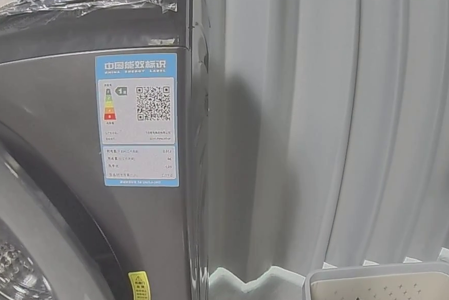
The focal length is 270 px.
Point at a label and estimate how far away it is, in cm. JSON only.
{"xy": [136, 84], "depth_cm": 19.9}
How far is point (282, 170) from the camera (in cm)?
85.1
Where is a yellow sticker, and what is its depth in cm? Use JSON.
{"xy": [139, 279], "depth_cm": 26.1}
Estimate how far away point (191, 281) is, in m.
0.27
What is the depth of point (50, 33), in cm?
18.0
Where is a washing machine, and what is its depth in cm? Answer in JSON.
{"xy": [30, 95], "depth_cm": 19.8}
